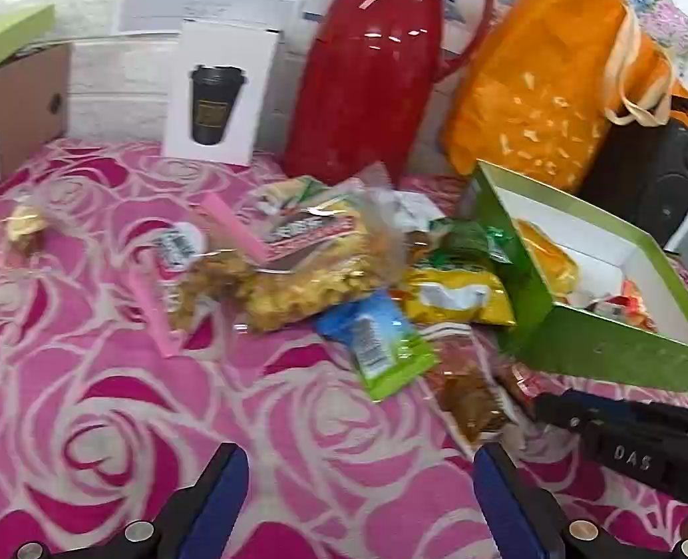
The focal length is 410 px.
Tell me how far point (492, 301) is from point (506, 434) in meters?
0.101

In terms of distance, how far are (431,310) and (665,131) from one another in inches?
16.32

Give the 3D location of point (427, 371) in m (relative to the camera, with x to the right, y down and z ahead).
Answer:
(0.051, 0.055, 0.243)

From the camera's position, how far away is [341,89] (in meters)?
0.363

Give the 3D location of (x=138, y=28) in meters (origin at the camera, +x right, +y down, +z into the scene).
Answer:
(-0.231, -0.294, 0.361)

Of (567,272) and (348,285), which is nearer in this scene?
(348,285)

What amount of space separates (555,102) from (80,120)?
0.586 m

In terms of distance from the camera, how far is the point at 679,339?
35.5cm

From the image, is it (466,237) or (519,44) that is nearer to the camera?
(466,237)

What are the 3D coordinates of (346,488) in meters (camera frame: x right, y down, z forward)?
(0.000, 0.098, 0.175)

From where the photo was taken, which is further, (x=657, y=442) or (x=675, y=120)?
(x=675, y=120)

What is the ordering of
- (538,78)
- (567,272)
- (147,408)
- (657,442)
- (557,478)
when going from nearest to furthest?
(657,442) < (147,408) < (557,478) < (567,272) < (538,78)

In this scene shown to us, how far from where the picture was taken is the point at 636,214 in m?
0.428

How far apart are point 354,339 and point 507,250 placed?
152 mm

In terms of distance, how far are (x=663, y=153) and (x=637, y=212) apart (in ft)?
0.294

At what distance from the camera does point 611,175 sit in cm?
46.8

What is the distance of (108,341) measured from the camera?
204 mm

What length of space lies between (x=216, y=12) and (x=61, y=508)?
476mm

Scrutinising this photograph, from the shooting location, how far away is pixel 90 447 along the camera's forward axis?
0.512 ft

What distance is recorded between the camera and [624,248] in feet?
1.480

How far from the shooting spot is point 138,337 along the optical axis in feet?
0.697

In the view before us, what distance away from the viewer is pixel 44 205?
0.278 metres

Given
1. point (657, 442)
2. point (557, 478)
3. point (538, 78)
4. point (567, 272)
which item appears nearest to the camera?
point (657, 442)
